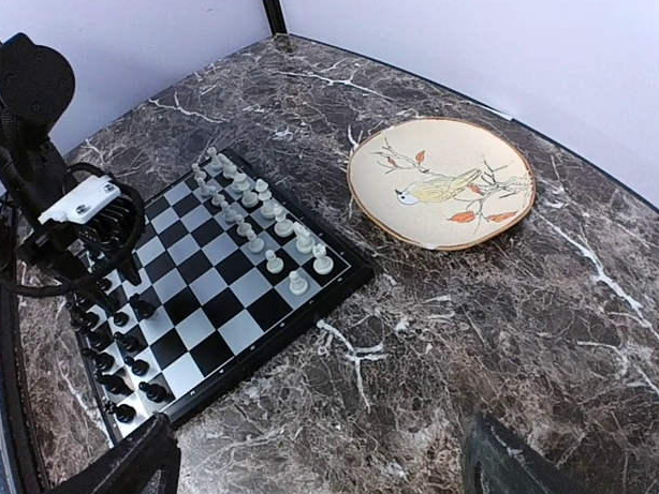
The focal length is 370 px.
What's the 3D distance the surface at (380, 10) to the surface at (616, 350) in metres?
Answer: 0.604 m.
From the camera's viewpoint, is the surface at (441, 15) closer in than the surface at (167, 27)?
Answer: Yes.
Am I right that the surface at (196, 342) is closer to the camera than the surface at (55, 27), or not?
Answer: Yes.
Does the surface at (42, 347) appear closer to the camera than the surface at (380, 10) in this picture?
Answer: Yes.
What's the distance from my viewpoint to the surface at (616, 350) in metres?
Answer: 0.247 m.
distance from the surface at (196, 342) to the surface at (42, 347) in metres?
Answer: 0.237 m.
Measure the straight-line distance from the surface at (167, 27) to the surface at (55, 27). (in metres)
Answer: 0.253 m.
